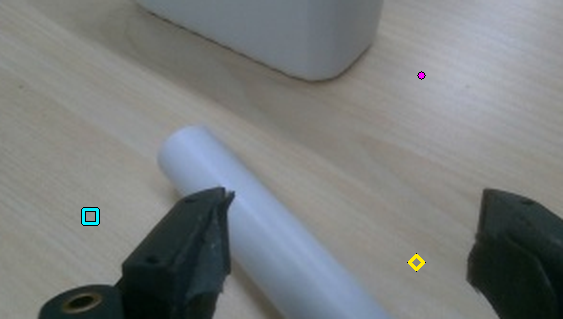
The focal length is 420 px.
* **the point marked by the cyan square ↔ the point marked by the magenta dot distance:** 0.173 m
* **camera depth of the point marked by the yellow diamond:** 0.154 m
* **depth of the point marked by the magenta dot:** 0.222 m
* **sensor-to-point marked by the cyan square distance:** 0.169 m
